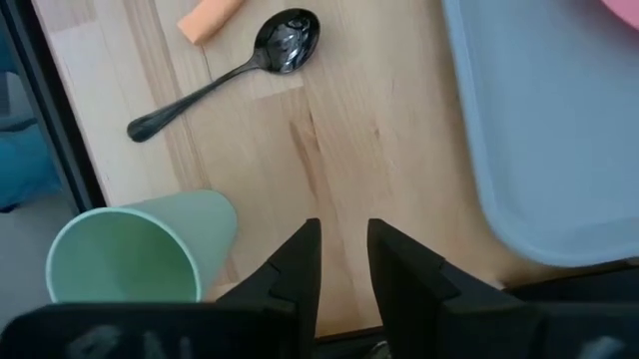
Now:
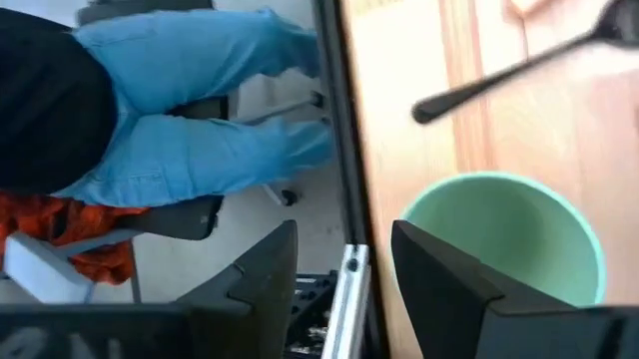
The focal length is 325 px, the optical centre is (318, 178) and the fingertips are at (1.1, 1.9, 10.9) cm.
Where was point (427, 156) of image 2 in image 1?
[148, 170]
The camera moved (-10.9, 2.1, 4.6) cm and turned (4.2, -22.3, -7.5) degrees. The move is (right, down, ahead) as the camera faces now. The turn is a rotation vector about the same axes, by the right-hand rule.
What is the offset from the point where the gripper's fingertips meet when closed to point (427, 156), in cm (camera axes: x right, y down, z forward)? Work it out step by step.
Match in image 1: (148, 170)
Lens distortion: small
Without the rotation = (148, 170) rotated by (-4.2, 22.3, 7.5) degrees = (288, 182)
Parallax in x = 288 - 427 = -139 px
Pixels from centre = 288 - 318 = -30 px
Depth = (focal length × move right - pixels from centre × move ahead) / parallax = (325 × (-10.9) - (-30) × 4.6) / (-139) = (-3542.5 - (-138)) / (-139) = -3404.5 / (-139) = 24.5 cm
Right of the camera = (x - centre x) × depth / focal length = (427 - 318) × 24.5 / 325 = 8.2 cm
Down from the camera = (y - centre y) × depth / focal length = (156 - 178) × 24.5 / 325 = -1.7 cm
From the fingertips = (right, down, depth) - fingertips = (8.2, -1.7, 24.5) - (1.1, 1.9, 10.9) = (7.1, -3.6, 13.6) cm
Is that point where the fingertips would close? no
